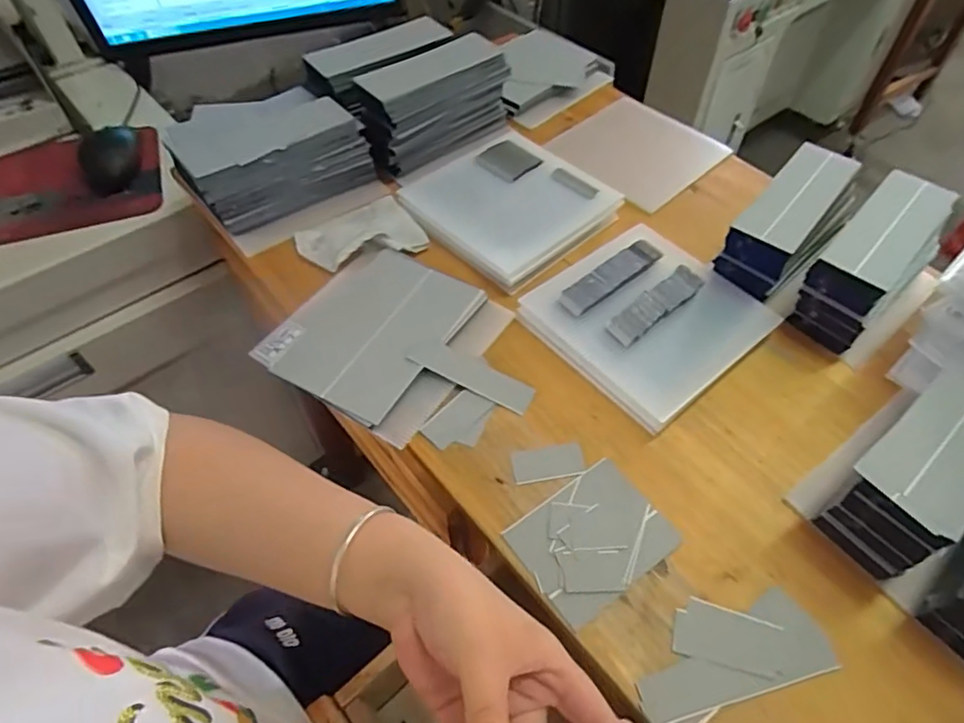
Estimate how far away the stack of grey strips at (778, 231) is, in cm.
52.7
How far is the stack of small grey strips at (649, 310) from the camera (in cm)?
48.1
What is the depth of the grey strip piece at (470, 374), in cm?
46.1
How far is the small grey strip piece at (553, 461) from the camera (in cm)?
42.3
